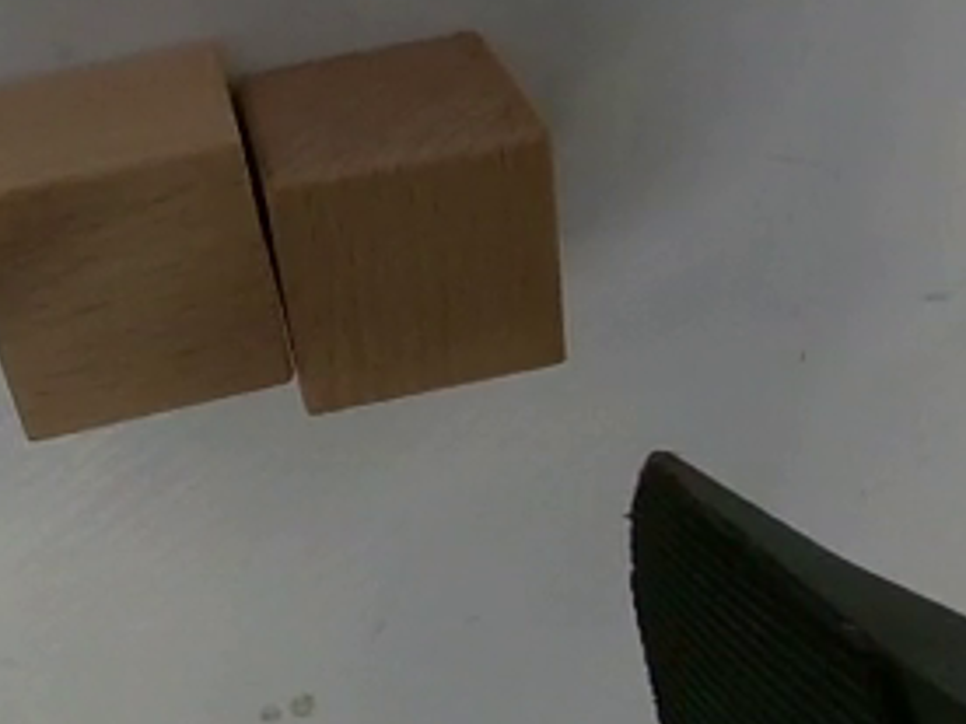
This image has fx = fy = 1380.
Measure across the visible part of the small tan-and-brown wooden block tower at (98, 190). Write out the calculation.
True size: about 3.8 cm
Endpoints: (71, 72), (149, 409)
Size in the image = sqrt((149 - 71)^2 + (409 - 72)^2) = 346 px
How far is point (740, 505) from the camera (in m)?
0.122
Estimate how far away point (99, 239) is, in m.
0.135
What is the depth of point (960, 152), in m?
0.177
